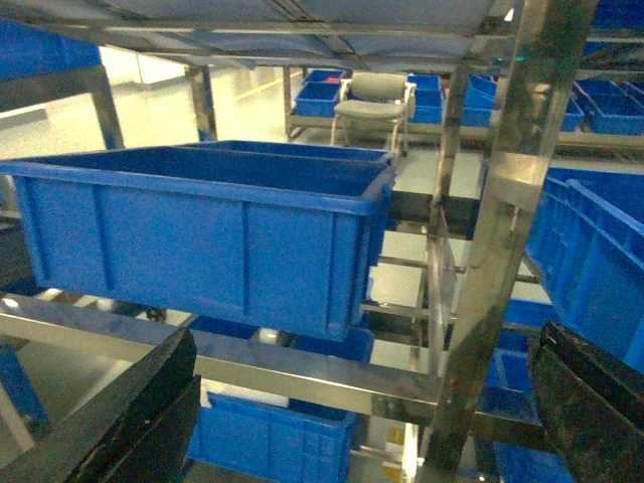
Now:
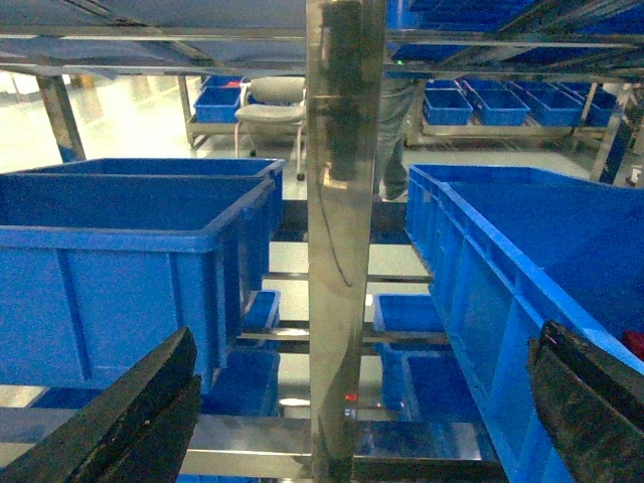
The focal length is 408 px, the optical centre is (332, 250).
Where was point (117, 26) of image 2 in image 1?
[297, 22]
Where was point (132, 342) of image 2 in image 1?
[287, 288]
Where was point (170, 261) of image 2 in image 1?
[332, 219]
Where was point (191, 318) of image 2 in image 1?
[341, 272]
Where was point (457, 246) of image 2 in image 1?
[584, 240]
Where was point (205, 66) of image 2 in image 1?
[342, 59]
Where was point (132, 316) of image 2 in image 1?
[291, 265]
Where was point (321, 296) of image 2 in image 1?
[483, 254]
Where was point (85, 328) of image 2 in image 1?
[251, 271]
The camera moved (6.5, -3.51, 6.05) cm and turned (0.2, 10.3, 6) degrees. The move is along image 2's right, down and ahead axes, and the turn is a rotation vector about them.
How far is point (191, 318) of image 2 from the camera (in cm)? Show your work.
In image 1: (341, 272)
Lens distortion: small
With the camera's turn undone = (341, 272) rotated by (-0.2, -10.3, -6) degrees = (270, 277)
Parallax in x = 270 - 191 = 79 px
Pixels from centre = 270 - 332 = -62 px
Depth = (focal length * move right - pixels from centre * move ahead) / parallax = (408 * 6.5 - (-62) * 6.05) / 79 = (2652 - (-375.1)) / 79 = 3027.1 / 79 = 38.3 cm
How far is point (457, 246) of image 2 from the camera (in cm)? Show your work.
In image 1: (584, 240)
Lens distortion: small
With the camera's turn undone = (584, 240) rotated by (-0.2, -10.3, -6) degrees = (490, 222)
Parallax in x = 490 - 457 = 33 px
Pixels from centre = 490 - 332 = 158 px
Depth = (focal length * move right - pixels from centre * move ahead) / parallax = (408 * 6.5 - 158 * 6.05) / 33 = (2652 - 955.9) / 33 = 1696.1 / 33 = 51.4 cm
